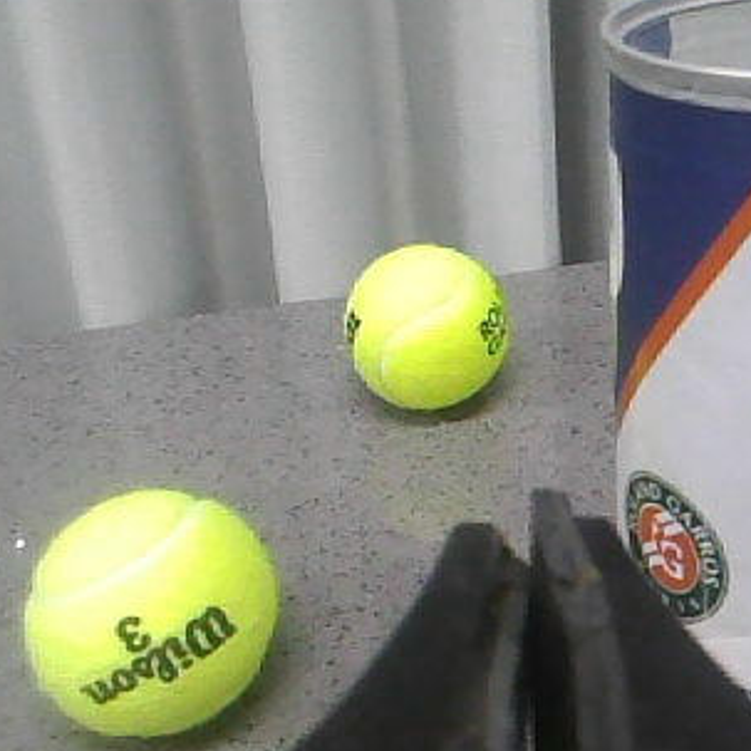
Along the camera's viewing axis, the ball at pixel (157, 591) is 31.9 cm out.
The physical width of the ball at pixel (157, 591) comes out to 6.5 cm.
